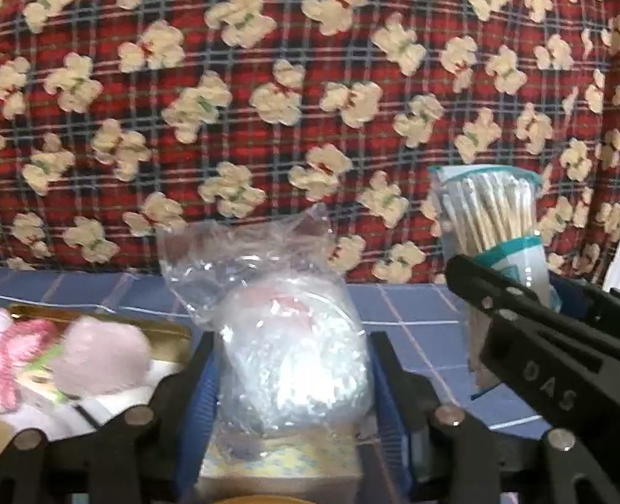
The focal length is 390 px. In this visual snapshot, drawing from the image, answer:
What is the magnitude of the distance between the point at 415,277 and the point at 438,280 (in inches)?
1.58

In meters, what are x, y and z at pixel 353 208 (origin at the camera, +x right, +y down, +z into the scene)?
(0.058, -0.057, 0.505)

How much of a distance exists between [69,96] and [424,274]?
1.783 feet

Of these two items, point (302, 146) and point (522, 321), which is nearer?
point (522, 321)

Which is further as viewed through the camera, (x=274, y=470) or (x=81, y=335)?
(x=81, y=335)

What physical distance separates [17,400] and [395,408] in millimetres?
296

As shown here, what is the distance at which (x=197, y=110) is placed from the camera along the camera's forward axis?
1.319 feet

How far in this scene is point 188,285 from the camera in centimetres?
12.2

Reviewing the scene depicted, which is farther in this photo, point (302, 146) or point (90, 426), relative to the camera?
point (302, 146)

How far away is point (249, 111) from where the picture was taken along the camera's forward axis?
0.418 m

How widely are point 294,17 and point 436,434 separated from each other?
434 mm

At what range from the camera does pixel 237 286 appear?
0.376 ft

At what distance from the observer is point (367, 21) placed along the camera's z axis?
0.397 meters

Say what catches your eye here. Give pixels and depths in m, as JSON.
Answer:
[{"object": "yellow tissue box", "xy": [280, 463], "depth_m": 0.188}]

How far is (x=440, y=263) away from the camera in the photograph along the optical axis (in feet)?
1.861

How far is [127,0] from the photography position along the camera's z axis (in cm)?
33.1

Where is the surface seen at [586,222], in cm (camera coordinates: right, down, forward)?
(52.5, -5.2, 59.2)

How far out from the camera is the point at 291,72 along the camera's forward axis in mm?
408
